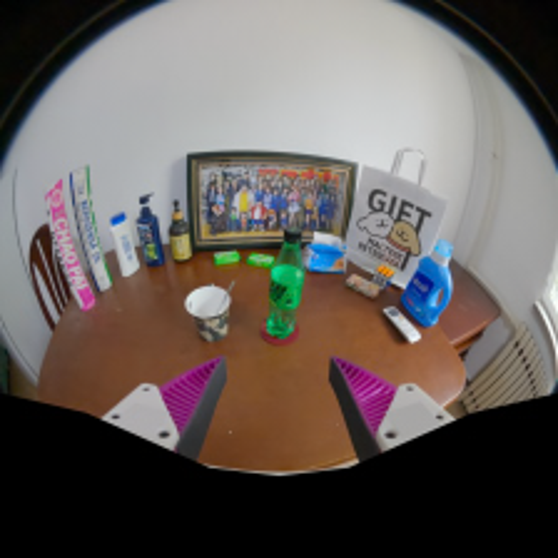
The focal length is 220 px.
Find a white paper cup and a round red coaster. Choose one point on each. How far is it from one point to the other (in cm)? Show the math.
White paper cup: at (208, 307), depth ≈ 47.2 cm
Round red coaster: at (265, 335), depth ≈ 48.4 cm
Offset in the image plane ≈ 14.4 cm
Depth offset = 48.4 − 47.2 = 1.2 cm
Straight-line distance = √(offset in the image plane² + depth offset²) = √(14.4² + 1.2²) = 14.4 cm
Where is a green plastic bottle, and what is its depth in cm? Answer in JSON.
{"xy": [287, 275], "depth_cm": 37.2}
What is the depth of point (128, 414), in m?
0.063
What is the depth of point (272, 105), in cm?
58.3
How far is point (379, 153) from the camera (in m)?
0.746
